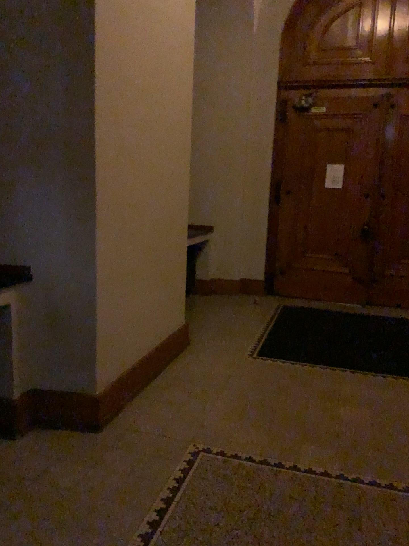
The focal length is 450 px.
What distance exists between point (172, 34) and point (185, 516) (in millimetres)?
3157

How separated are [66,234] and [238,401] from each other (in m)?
1.58

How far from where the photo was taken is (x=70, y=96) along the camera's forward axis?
7.92 feet

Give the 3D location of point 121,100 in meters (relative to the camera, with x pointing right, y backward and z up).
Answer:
(-0.48, -2.64, 0.97)

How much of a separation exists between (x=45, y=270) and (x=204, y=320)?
254cm

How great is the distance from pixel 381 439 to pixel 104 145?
2326 millimetres

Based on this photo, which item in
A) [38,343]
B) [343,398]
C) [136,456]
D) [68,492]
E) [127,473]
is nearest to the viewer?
[68,492]

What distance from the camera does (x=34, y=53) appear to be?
7.88 feet

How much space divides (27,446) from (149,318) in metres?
1.21

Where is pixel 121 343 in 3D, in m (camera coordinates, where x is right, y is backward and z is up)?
(-0.53, -2.93, -0.49)

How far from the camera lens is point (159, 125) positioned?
327cm

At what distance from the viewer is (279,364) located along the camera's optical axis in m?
3.76

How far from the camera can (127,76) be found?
2691 millimetres

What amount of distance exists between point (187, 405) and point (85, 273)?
1.13 meters

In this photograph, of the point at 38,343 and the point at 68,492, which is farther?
the point at 38,343

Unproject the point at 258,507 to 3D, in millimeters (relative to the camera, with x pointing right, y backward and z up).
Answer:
(245, -2049, -1088)

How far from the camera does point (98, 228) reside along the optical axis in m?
2.58

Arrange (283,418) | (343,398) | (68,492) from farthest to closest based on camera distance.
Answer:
1. (343,398)
2. (283,418)
3. (68,492)

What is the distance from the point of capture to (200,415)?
2.85m

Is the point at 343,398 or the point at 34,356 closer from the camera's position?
the point at 34,356

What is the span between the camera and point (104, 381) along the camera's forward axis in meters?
2.82

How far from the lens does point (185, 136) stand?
3873 millimetres

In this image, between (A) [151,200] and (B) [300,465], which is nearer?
(B) [300,465]
